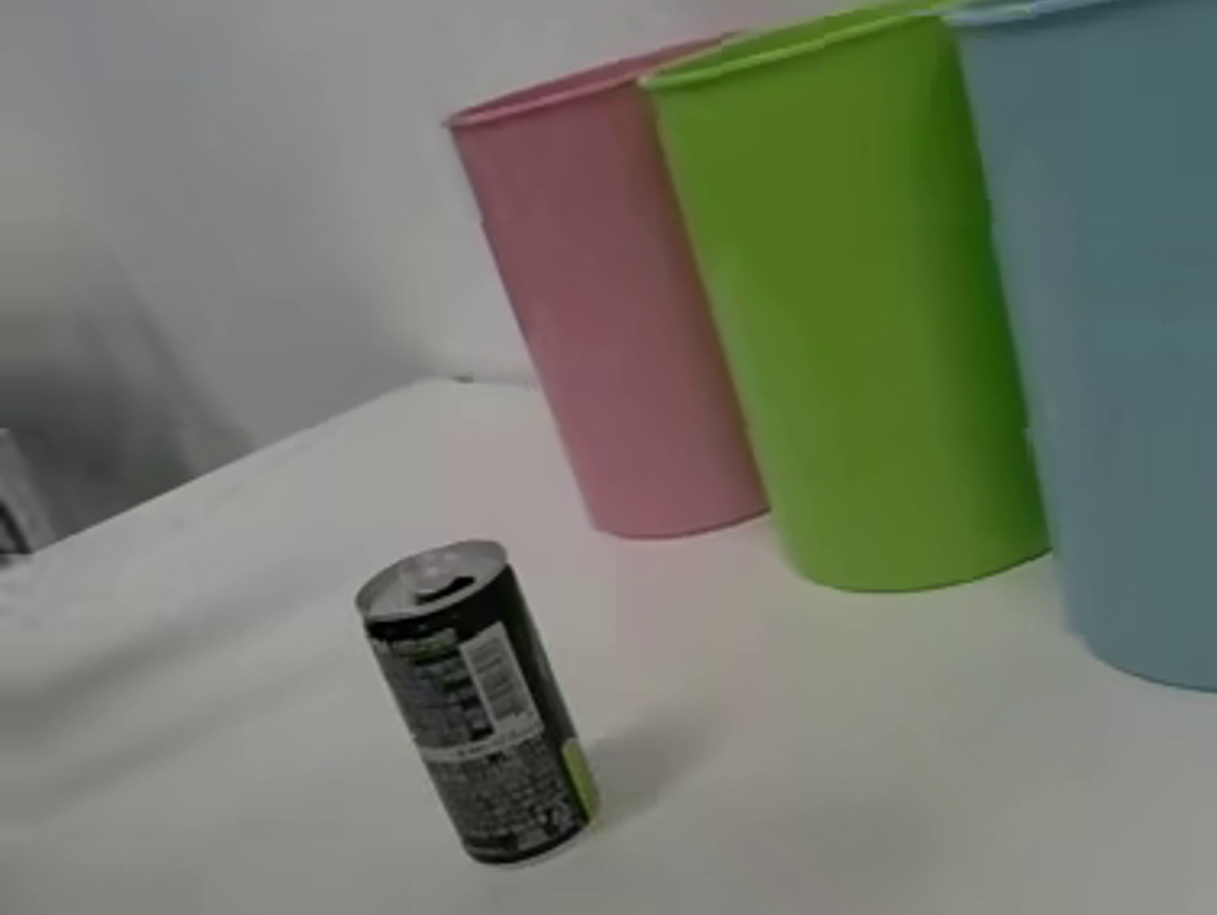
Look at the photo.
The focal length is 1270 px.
Q: How wide does the can at (484, 707) measure?
1: 24.3 centimetres
2: 11.1 centimetres
3: 5.1 centimetres
4: 53.3 centimetres
A: 3
Q: Guess the length of the can at (484, 707).
1: 11.2 centimetres
2: 5.8 centimetres
A: 1
Q: What distance separates the can at (484, 707) from the camera?
1: 4.1 centimetres
2: 8.9 centimetres
3: 41.2 centimetres
4: 19.1 centimetres
A: 3
